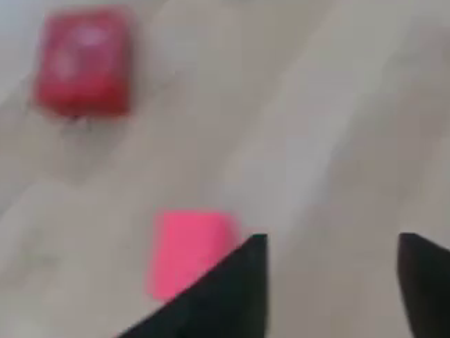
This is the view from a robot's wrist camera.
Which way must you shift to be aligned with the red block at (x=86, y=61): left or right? left
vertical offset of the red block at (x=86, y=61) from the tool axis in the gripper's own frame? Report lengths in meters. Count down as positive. -0.028
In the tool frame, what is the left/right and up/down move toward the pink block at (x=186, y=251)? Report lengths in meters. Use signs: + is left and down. (+0.057, +0.048)
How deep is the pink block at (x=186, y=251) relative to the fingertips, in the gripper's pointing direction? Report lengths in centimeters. 8.2
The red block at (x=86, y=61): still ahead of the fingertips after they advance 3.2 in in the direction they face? yes
